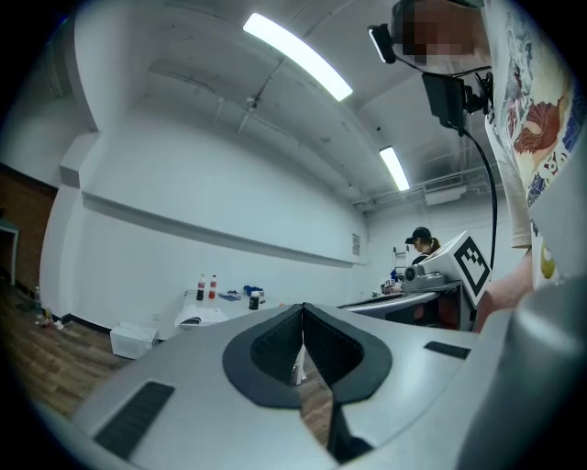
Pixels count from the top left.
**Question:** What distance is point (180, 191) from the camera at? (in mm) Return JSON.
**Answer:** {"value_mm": 1255}

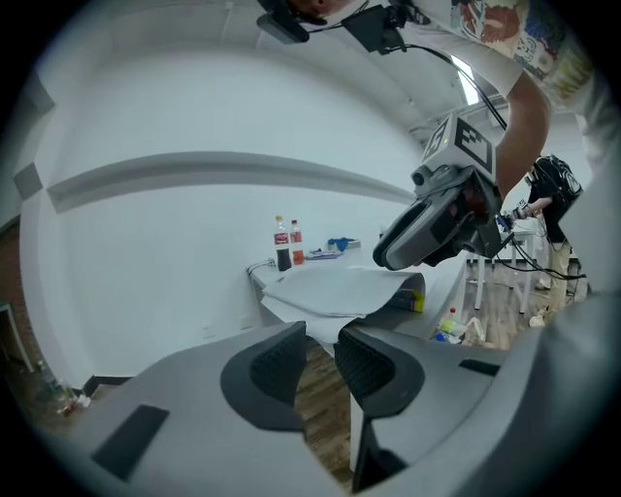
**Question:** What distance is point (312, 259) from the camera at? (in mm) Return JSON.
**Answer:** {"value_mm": 899}

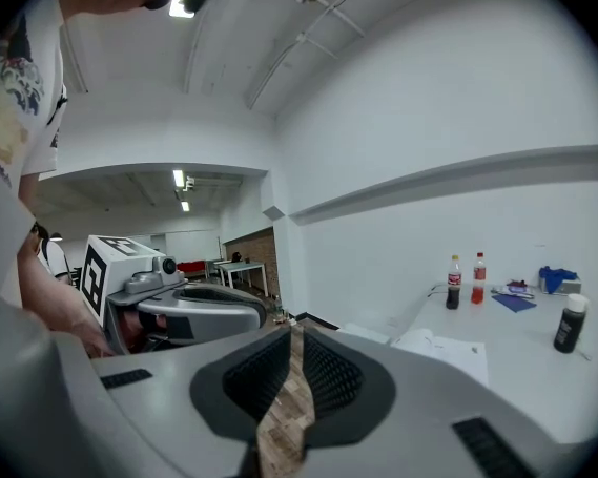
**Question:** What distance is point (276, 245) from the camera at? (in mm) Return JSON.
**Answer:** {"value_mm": 2354}

